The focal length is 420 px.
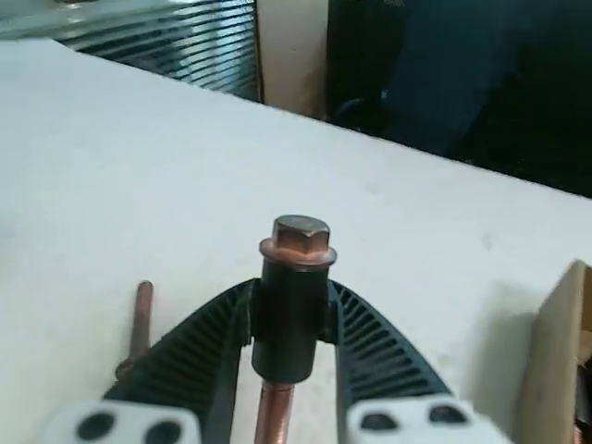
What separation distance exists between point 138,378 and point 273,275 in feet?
0.149

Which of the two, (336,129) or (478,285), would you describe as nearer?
(478,285)

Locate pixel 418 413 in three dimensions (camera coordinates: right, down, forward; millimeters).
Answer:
(21, 35, 77)

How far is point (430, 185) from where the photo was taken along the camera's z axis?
464 mm

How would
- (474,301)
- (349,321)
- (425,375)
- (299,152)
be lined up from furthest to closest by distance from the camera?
(299,152) > (474,301) > (349,321) > (425,375)

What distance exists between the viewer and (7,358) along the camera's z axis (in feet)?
0.790

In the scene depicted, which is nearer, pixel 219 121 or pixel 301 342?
pixel 301 342

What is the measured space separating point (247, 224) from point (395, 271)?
0.438 feet

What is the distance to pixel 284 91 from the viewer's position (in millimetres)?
1772

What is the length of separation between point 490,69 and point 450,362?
1.236 feet

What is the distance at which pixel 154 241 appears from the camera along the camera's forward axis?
1.103 feet

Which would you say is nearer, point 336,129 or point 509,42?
point 509,42

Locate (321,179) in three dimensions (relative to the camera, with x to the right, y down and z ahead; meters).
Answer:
(0.018, -0.046, 0.449)

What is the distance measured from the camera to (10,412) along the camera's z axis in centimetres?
21.5

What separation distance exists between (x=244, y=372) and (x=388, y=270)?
14.7 centimetres

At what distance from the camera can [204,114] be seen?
0.570 metres

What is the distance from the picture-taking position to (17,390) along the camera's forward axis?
22.5cm

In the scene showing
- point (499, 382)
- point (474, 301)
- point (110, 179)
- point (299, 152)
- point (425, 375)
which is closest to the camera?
point (425, 375)

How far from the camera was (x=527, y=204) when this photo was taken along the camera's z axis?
0.450 metres

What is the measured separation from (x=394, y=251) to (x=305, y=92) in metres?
1.713

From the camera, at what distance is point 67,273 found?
300 millimetres

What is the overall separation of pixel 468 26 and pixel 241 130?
11.56 inches

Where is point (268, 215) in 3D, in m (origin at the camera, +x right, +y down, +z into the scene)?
(-0.033, -0.007, 0.383)
